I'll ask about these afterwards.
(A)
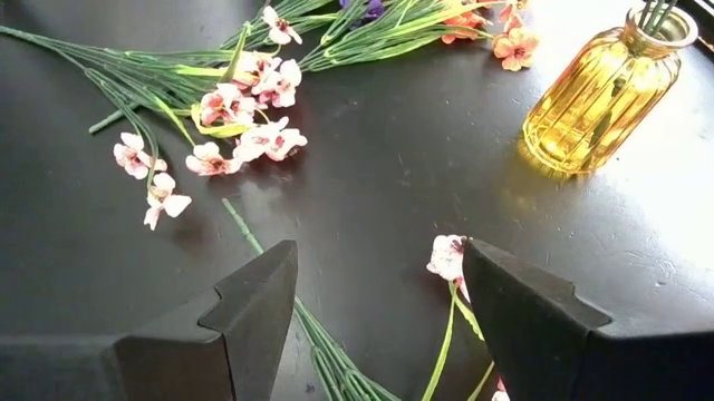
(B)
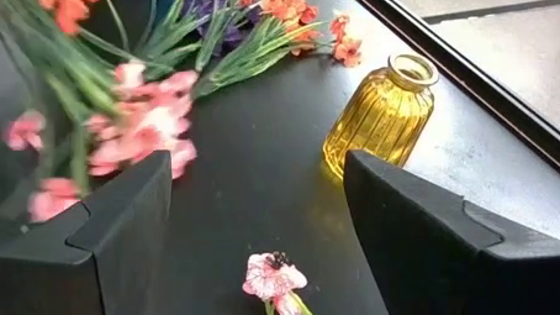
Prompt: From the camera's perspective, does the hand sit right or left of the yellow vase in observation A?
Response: Left.

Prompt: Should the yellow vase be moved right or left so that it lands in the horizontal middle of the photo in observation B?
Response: Left.

